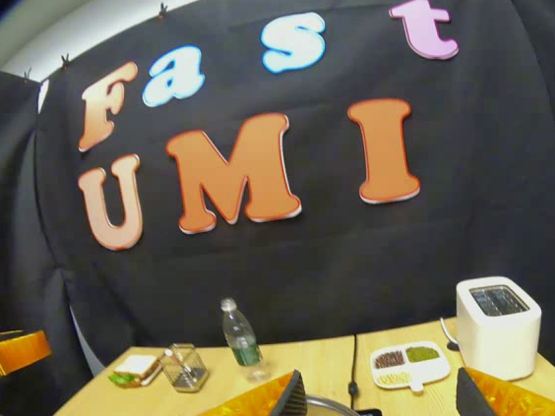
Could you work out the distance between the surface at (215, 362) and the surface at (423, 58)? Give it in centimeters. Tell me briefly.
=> Measured point to point, the surface at (215, 362) and the surface at (423, 58) are 112.6 cm apart.
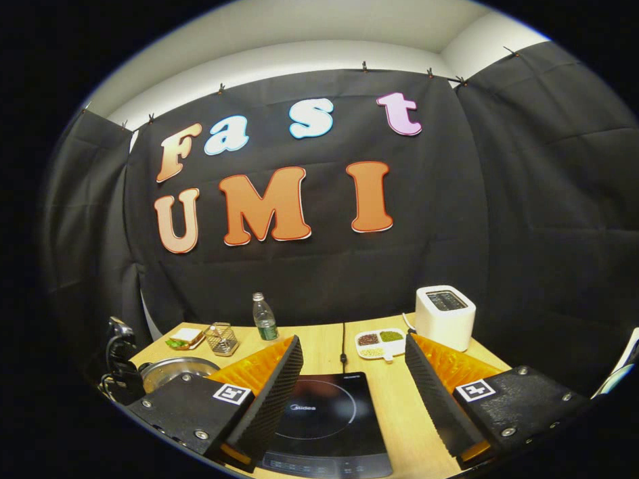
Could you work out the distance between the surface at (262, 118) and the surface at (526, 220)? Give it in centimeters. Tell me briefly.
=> Measured point to point, the surface at (262, 118) and the surface at (526, 220) are 125.0 cm apart.
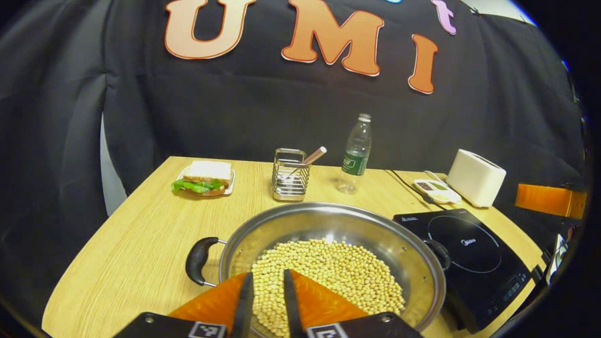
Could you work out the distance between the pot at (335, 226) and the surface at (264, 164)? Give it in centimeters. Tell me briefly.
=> Measured point to point, the pot at (335, 226) and the surface at (264, 164) are 40.9 cm apart.
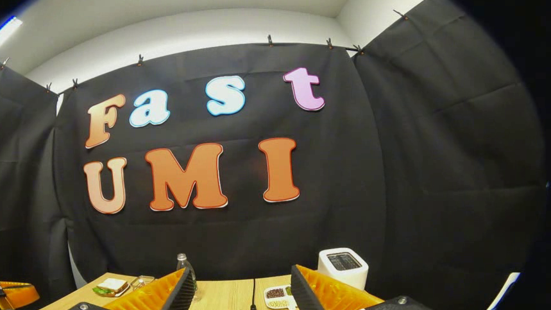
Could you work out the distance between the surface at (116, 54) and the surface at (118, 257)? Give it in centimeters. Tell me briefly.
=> Measured point to point, the surface at (116, 54) and the surface at (118, 257) are 157.1 cm apart.
